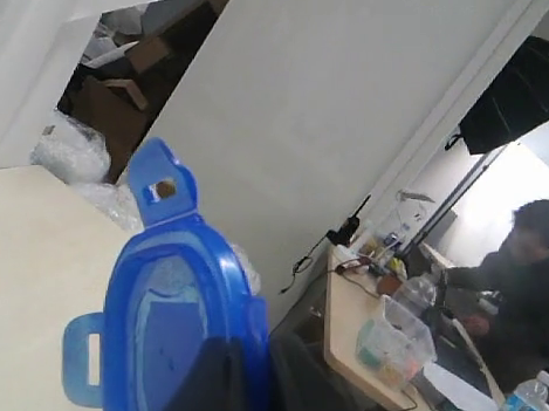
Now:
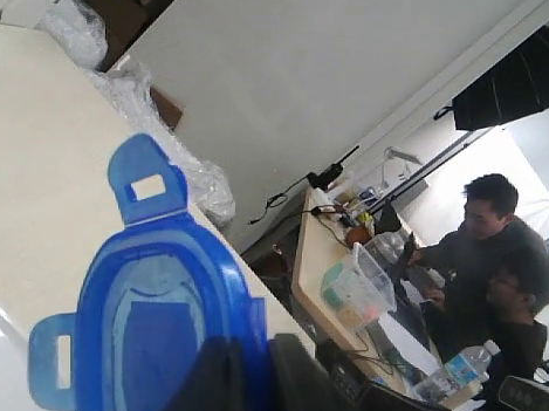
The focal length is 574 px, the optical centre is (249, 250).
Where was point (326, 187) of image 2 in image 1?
[347, 242]
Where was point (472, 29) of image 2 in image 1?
[456, 62]
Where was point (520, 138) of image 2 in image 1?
[538, 149]
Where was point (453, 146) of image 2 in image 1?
[473, 171]
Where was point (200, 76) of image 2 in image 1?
[206, 162]
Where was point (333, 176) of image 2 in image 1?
[351, 229]
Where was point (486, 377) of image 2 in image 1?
out of view
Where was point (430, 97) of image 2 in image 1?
[430, 133]
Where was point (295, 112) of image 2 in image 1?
[303, 176]
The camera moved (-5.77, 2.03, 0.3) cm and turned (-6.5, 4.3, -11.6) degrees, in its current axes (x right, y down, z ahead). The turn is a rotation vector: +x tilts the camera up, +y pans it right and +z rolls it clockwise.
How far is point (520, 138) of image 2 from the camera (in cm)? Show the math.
In image 1: (538, 149)
Lens distortion: small
With the camera's turn undone = (538, 149) rotated by (6.5, -4.3, 11.6) degrees = (512, 141)
Parallax in x = 512 - 520 = -8 px, too small to triangulate
Depth ≈ 395.2 cm
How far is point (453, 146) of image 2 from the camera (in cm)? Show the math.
In image 1: (473, 171)
Lens distortion: small
With the camera's turn undone = (473, 171) rotated by (6.5, -4.3, 11.6) degrees = (446, 149)
Parallax in x = 446 - 453 = -7 px, too small to triangulate
Depth ≈ 431.1 cm
